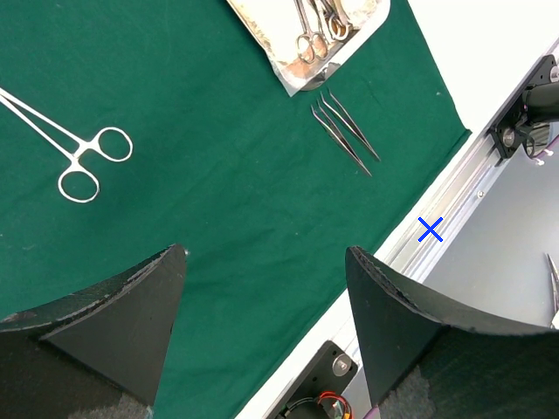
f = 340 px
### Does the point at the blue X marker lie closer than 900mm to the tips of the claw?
yes

